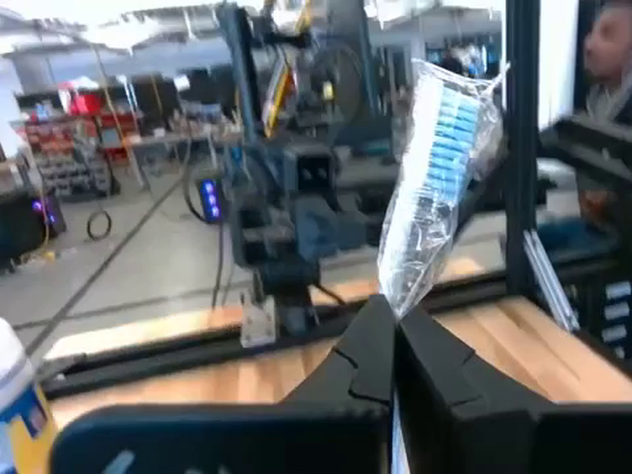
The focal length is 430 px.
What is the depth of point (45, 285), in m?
3.066
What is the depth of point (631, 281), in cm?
71.7
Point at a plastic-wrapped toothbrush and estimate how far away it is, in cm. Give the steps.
Location: (457, 127)
Edges: (420, 298), (462, 76)
Apparent size = sqrt((462 - 420)^2 + (298 - 76)^2) = 226 px
Physical size ≈ 5.5 cm
Distance from the camera = focal length * physical size / apparent size = 430 * 5.5 / 226 = 10.5 cm
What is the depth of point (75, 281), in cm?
308.2
